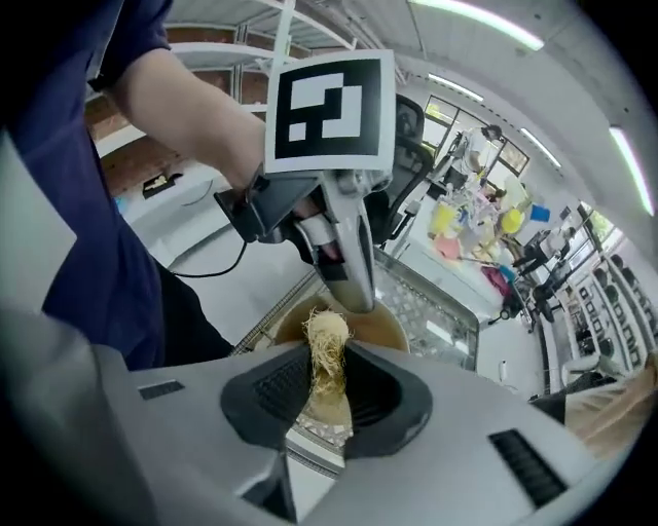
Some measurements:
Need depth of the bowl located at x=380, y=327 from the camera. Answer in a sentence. Judging by eye, the bowl located at x=380, y=327 is 144 millimeters from the camera.
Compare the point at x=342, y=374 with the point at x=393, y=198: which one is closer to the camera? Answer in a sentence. Weighing the point at x=342, y=374 against the point at x=393, y=198 for camera distance, the nearer is the point at x=342, y=374.
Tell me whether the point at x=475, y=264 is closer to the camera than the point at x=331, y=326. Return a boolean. False
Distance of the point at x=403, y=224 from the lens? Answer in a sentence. In this image, the depth of the point at x=403, y=224 is roughly 1011 millimeters.
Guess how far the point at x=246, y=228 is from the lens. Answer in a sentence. From where the picture was taken, the point at x=246, y=228 is about 133 millimeters away.
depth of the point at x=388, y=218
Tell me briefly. The camera depth at the point at x=388, y=218 is 825 millimeters.
